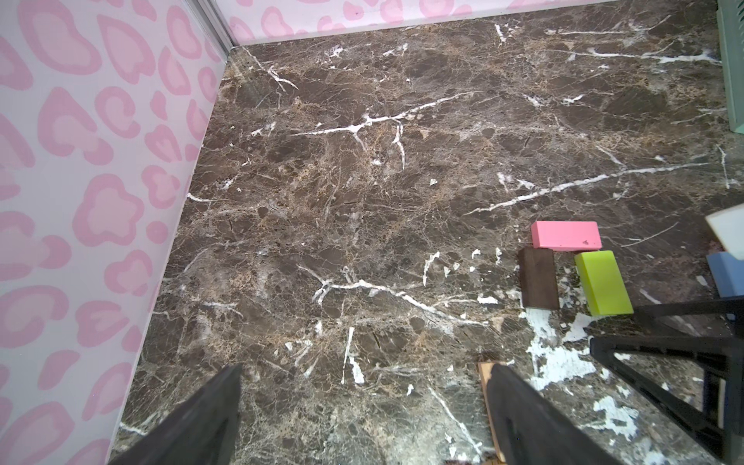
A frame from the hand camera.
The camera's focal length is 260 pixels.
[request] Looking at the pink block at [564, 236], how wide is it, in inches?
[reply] 1.2 in wide.
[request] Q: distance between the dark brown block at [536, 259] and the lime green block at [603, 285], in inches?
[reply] Close to 2.5 in.
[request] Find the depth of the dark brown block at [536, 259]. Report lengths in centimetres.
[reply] Roughly 28.1 cm from the viewpoint.
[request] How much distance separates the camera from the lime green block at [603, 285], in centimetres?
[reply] Looks like 26.3 cm.
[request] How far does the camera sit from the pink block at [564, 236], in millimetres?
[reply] The camera is 284 mm from the pink block at [564, 236].
